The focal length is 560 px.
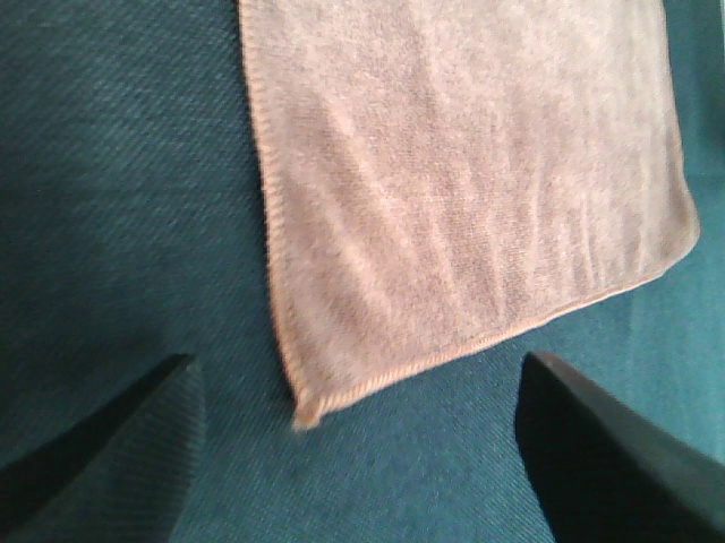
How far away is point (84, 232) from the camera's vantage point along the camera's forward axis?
0.432 ft

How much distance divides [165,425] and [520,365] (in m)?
0.188

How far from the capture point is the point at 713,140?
0.441 metres

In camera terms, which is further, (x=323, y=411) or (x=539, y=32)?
(x=539, y=32)

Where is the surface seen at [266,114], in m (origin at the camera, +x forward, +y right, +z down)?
(0.166, -0.028, -0.039)

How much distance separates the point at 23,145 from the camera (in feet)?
0.407

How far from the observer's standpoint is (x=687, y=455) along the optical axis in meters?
0.079

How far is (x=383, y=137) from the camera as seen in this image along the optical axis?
0.198 meters

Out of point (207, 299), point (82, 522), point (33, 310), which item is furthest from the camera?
point (207, 299)

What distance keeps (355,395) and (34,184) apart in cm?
11.1

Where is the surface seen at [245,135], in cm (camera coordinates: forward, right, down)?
(16.1, -3.3, -3.2)

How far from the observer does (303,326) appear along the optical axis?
0.172m

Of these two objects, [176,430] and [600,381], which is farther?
[600,381]

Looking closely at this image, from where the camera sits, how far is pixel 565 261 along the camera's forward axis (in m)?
0.279

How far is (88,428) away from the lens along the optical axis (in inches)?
3.37

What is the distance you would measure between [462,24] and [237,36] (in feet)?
0.355

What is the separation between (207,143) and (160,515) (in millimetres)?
94

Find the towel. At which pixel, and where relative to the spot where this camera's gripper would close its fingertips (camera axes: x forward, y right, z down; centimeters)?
(463,182), offset (10.7, 4.2, -5.8)
